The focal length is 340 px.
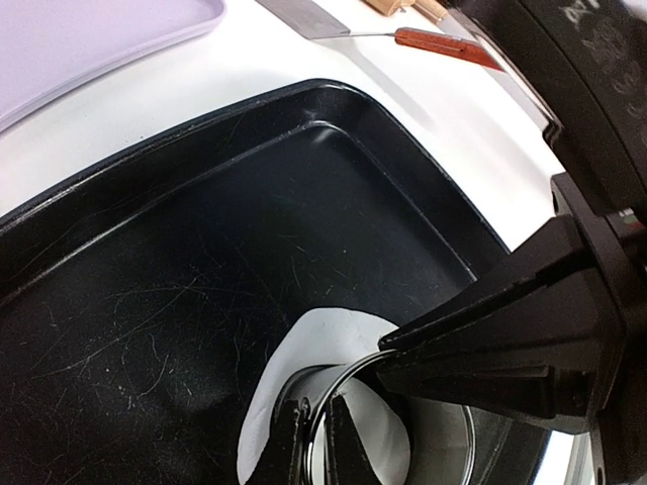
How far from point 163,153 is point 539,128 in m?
0.46

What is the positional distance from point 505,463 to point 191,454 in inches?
6.35

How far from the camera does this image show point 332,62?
0.694ft

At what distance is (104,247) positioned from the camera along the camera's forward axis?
0.345ft

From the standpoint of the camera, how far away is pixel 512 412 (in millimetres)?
93

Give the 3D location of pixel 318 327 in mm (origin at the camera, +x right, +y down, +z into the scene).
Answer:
(2, 35, 129)

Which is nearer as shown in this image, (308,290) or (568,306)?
(568,306)

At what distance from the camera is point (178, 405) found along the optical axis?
0.313ft

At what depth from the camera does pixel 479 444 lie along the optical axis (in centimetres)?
13.7

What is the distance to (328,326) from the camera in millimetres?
131

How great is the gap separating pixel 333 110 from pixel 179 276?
0.12m

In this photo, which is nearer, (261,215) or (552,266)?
(552,266)

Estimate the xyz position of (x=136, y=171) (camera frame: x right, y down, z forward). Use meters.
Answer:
(-0.067, -0.025, 0.117)

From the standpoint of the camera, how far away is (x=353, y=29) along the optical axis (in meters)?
0.25

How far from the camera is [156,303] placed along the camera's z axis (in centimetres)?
10.6

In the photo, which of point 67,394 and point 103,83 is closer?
point 67,394

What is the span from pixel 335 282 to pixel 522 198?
21.3 cm
